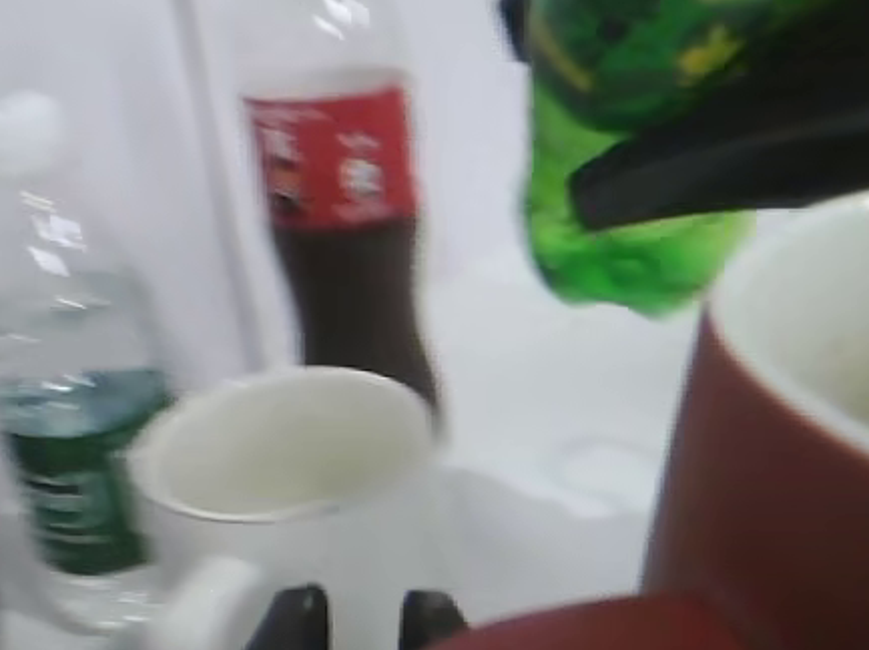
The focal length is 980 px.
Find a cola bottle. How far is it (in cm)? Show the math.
Pixel: (324, 63)
Edge pixels: (263, 185), (411, 172)
Size in the image = sqrt((411 - 263)^2 + (185 - 172)^2) = 149 px
Actual size: about 5.4 cm
Distance = focal length * actual size / size in the image = 980 * 5.4 / 149 = 35.5 cm
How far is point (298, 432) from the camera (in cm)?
30.9
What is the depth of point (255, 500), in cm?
30.5
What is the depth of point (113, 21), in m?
0.421
